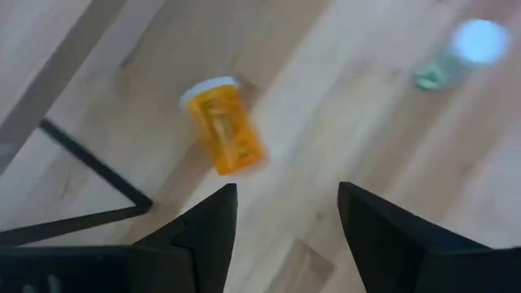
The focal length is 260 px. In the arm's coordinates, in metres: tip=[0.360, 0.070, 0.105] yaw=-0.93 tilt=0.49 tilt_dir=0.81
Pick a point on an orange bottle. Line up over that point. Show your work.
Orange bottle: pixel (225, 126)
Spot straight below the gripper: (288, 190)
Gap right in the image ≈ -0.051 m
Gap up in the image ≈ 0.053 m
Image right, in the arm's axes = (cos(yaw), sin(yaw)) = (cos(-0.93), sin(-0.93)) = (0.598, -0.802)
Image up, in the arm's axes = (-sin(yaw), cos(yaw)) = (0.802, 0.598)
Move = gap right × image right + gap up × image up = -0.051 × (0.598, -0.802) + 0.053 × (0.802, 0.598) = (0.012, 0.073) m
New position = tip + move = (0.360, 0.070) + (0.012, 0.073) = (0.372, 0.143) m
Distance to move = √(0.012² + 0.073²) = 0.074 m
Lined up before the move (within 0.02 m)? 0.074 ≥ 0.02, so no
